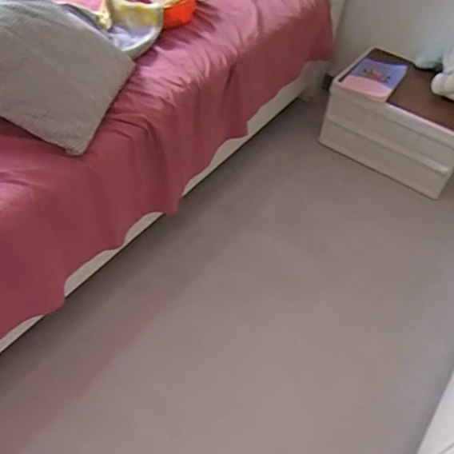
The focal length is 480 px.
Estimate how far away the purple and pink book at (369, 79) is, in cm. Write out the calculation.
Endpoints: (338, 82), (407, 66)
Physical size ≈ 24.0 cm
Apparent size = √((407 − 338)² + (82 − 66)²) = 71 px
Depth = focal length × physical size / apparent size = 480 × 24.0 / 71 = 162.3 cm
